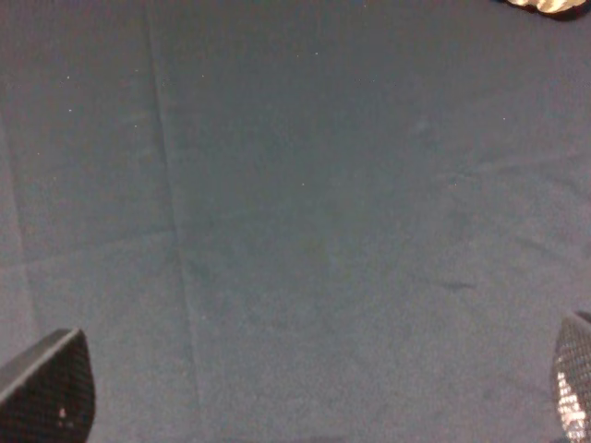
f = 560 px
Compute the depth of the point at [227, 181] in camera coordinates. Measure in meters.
approx. 0.411 m

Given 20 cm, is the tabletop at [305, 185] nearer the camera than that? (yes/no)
no

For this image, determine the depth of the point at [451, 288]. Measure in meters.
approx. 0.370 m

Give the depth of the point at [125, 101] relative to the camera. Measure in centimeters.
approx. 44.7 cm

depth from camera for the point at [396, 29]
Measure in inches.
approx. 19.3 in

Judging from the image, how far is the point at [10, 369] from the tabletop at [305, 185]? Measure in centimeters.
approx. 32.2 cm

